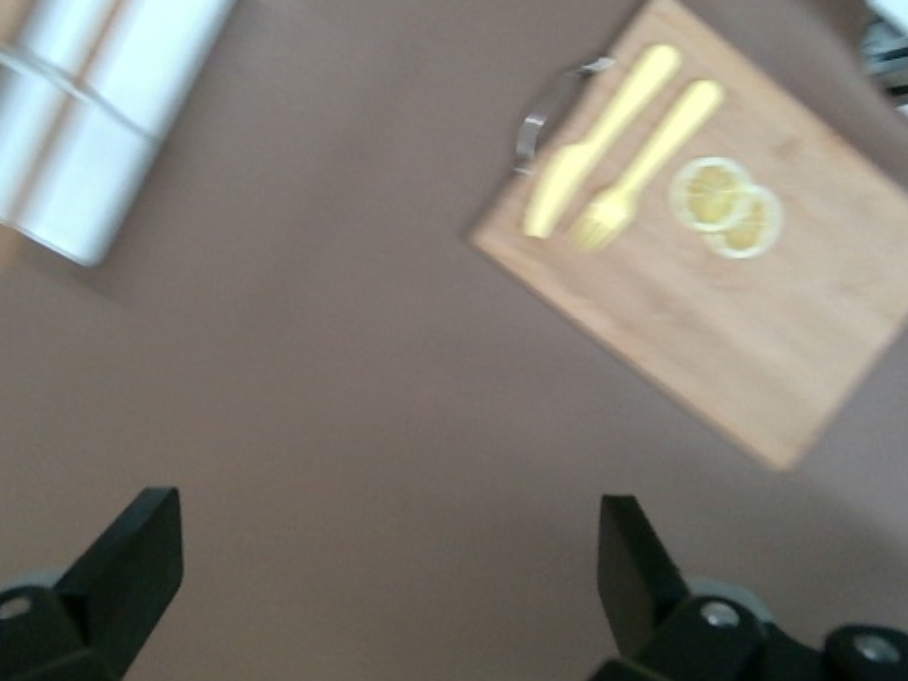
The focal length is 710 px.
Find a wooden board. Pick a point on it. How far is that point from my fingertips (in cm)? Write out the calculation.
Where the fingertips would meet: at (391, 534), depth ≈ 16.4 cm
Wooden board: at (762, 341), depth ≈ 57.5 cm
Forward = object depth - fingertip depth = 57.5 - 16.4 = 41.1 cm
Right of the fingertips ≈ 27.6 cm
Down from the fingertips ≈ -0.1 cm
Straight-line distance = √(forward² + right² + down²) = √(41.1² + 27.6² + (-0.1)²) = 49.5 cm
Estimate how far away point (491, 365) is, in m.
0.569
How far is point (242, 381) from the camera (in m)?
0.554
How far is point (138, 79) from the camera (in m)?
0.513
